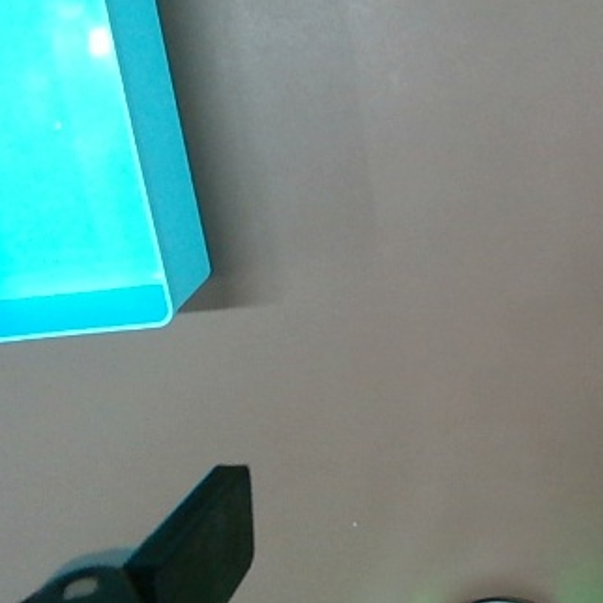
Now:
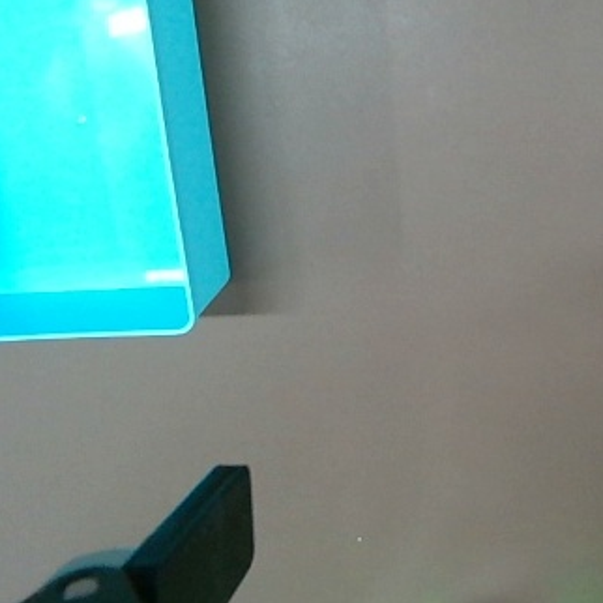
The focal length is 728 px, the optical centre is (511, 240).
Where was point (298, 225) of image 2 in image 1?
[274, 218]
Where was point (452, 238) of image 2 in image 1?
[425, 222]
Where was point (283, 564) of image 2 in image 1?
[282, 554]
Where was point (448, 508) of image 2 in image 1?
[440, 490]
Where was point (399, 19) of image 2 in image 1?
[359, 9]
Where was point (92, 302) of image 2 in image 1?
[77, 304]
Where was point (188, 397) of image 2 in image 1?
[178, 394]
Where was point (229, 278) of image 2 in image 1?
[209, 272]
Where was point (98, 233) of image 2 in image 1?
[80, 236]
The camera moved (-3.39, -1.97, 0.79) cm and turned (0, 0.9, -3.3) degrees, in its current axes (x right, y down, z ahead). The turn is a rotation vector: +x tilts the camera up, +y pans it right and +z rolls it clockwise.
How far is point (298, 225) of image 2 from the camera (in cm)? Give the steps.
In image 1: (274, 218)
Lens distortion: small
Without the rotation = (274, 218) rotated by (0, -0.9, 3.3) degrees = (263, 204)
Disparity in x = 263 - 298 = -35 px
Pixels from centre = 263 - 511 = -248 px
Depth = (focal length × move right - pixels from centre × move ahead) / disparity = (728 × (-3.39) - (-248) × 0.79) / (-35) = (-2467.92 - (-195.92)) / (-35) = -2272 / (-35) = 64.9 cm
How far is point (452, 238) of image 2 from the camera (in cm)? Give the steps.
In image 1: (425, 222)
Lens distortion: small
Without the rotation = (425, 222) rotated by (0, -0.9, 3.3) degrees = (415, 217)
Disparity in x = 415 - 452 = -37 px
Pixels from centre = 415 - 511 = -96 px
Depth = (focal length × move right - pixels from centre × move ahead) / disparity = (728 × (-3.39) - (-96) × 0.79) / (-37) = (-2467.92 - (-75.84)) / (-37) = -2392.08 / (-37) = 64.7 cm
